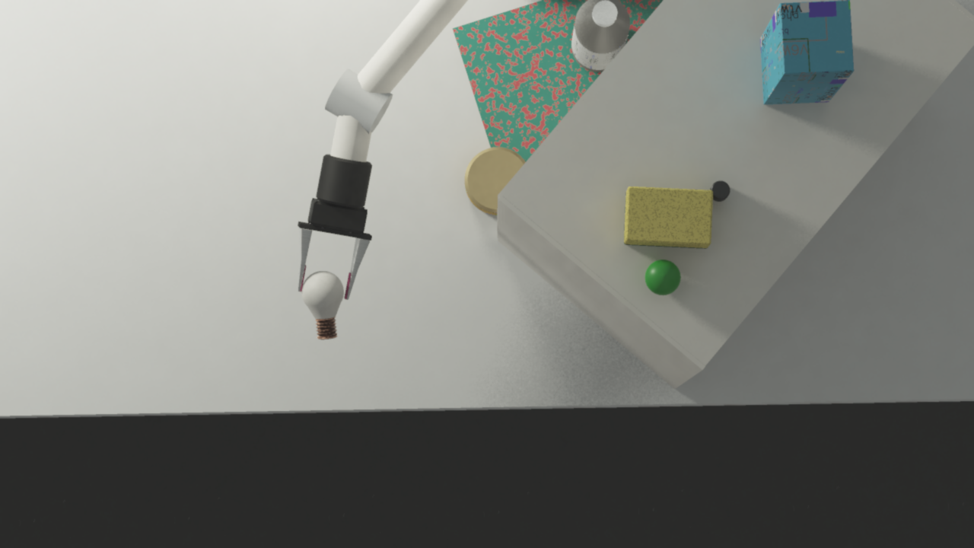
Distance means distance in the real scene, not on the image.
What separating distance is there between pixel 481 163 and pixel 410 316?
217 mm

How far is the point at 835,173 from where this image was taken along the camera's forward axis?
280.4 centimetres

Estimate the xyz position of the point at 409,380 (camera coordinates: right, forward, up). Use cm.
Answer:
(-9.9, 321.7, -13.7)

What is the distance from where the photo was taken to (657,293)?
2.768m

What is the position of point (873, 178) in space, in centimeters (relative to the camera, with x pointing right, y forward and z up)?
(49.9, 324.0, 12.3)

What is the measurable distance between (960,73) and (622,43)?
46.9cm

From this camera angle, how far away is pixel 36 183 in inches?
127.66

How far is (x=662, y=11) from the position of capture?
111.11 inches

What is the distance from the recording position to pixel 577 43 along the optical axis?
10.310 ft

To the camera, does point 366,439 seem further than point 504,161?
Yes

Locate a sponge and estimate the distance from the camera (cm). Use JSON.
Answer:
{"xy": [668, 217], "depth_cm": 276.0}

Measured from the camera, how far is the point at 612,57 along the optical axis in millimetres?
3169

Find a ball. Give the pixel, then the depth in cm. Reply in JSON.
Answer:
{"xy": [663, 277], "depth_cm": 275.4}

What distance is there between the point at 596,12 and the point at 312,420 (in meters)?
1.221

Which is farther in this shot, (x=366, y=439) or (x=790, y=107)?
(x=366, y=439)

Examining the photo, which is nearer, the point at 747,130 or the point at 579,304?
the point at 747,130

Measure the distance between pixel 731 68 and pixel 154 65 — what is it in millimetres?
834

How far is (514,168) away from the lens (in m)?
3.205

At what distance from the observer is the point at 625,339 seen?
3124 mm
